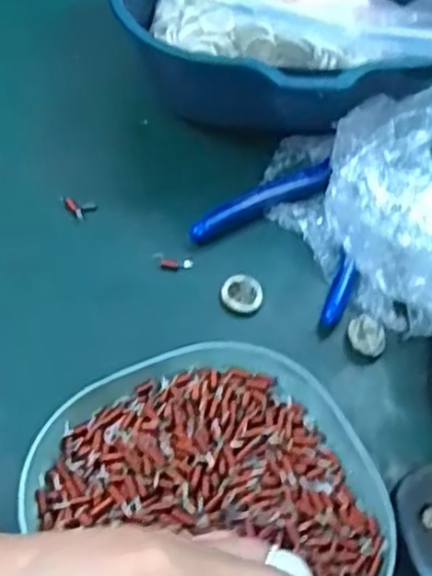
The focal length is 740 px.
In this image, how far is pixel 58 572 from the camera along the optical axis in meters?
0.188

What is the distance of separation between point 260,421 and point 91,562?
0.135 metres

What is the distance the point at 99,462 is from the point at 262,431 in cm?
6.8

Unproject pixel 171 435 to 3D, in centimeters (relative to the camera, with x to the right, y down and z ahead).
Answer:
(-1.8, 6.1, 30.4)

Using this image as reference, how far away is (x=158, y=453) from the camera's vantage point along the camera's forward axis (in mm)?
300

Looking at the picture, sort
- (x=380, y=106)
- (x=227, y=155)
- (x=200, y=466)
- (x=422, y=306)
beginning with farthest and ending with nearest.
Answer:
(x=227, y=155) → (x=380, y=106) → (x=422, y=306) → (x=200, y=466)

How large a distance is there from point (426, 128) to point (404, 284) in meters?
0.111

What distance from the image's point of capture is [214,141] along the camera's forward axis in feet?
1.394

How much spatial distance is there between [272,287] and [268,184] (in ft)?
0.195

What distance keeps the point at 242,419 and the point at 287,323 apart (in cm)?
6.9

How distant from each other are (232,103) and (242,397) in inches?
7.00

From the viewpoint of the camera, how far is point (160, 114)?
0.425 metres

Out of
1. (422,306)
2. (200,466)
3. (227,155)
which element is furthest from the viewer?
(227,155)

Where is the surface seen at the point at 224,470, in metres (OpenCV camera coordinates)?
(0.003, 0.075, 0.300)

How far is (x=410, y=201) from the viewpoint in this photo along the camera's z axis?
1.239 feet

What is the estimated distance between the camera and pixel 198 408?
1.027 feet

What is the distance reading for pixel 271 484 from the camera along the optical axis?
0.302 metres

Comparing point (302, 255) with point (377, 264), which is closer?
point (377, 264)

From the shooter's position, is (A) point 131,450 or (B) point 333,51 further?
(B) point 333,51

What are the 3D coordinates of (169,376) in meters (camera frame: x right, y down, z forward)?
(-0.020, 0.039, 0.322)

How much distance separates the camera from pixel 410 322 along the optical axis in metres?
0.362

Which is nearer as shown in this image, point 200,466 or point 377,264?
point 200,466

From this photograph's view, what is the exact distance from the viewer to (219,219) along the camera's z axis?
1.263 ft
